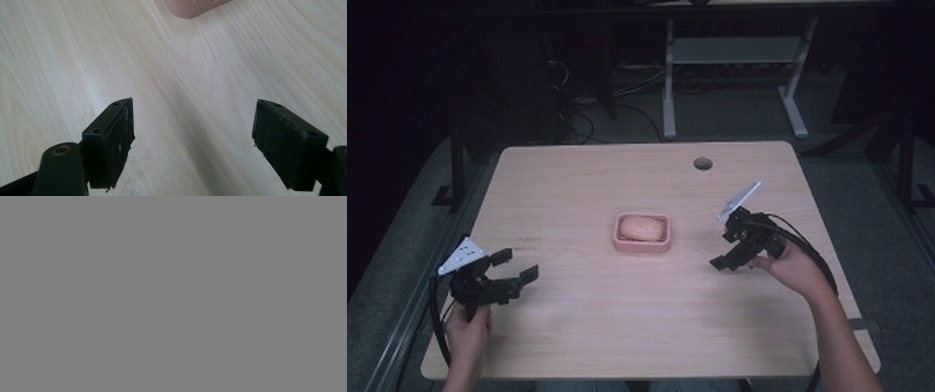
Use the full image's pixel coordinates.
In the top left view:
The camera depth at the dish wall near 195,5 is 16.8 cm.
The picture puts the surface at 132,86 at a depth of 17.5 cm.
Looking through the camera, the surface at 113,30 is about 18.7 cm away.
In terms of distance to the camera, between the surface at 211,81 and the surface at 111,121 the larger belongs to the surface at 211,81.
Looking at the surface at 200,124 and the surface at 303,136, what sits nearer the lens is the surface at 303,136.
